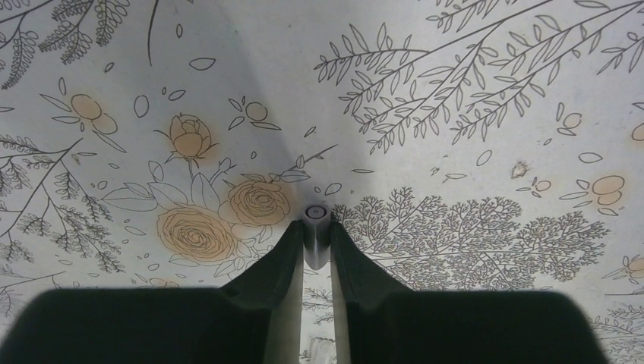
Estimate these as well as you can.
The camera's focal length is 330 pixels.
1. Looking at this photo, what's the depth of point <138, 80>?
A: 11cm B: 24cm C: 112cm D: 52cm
A: 11cm
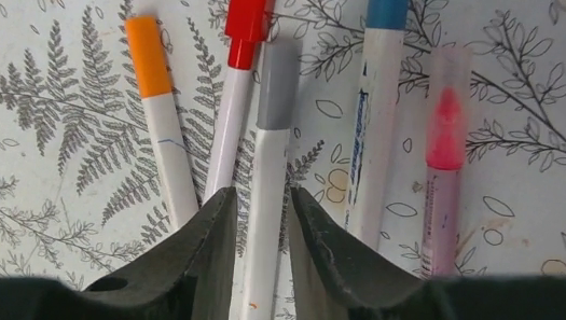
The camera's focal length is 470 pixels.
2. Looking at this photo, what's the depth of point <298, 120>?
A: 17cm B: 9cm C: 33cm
A: 17cm
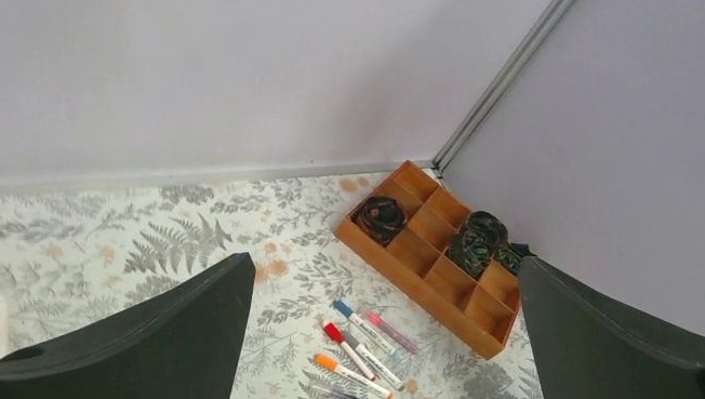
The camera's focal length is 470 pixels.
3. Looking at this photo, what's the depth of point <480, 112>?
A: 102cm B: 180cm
A: 102cm
